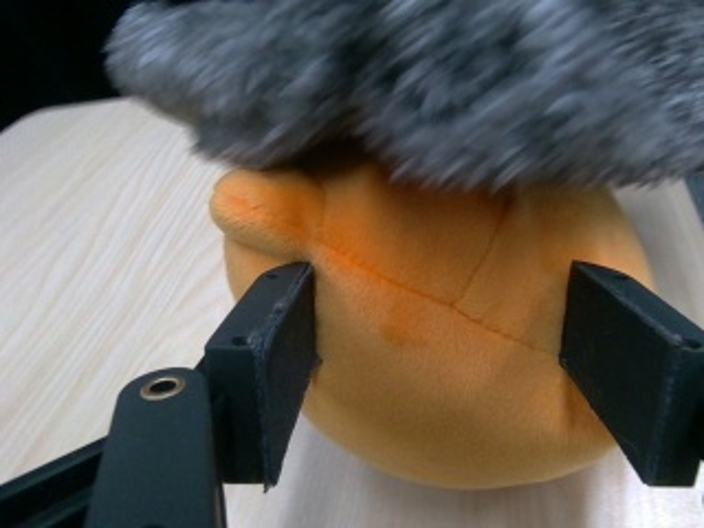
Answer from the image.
Question: please estimate depth for the ball @ [434, 357]
Answer: About 0.090 metres.

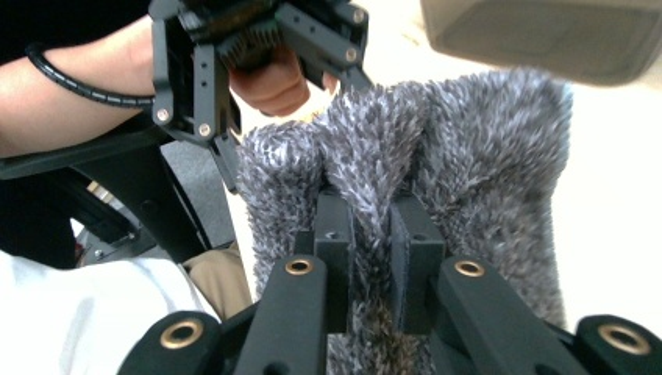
Question: please estimate depth for the grey fuzzy cover @ [436, 147]
Answer: About 0.091 metres.

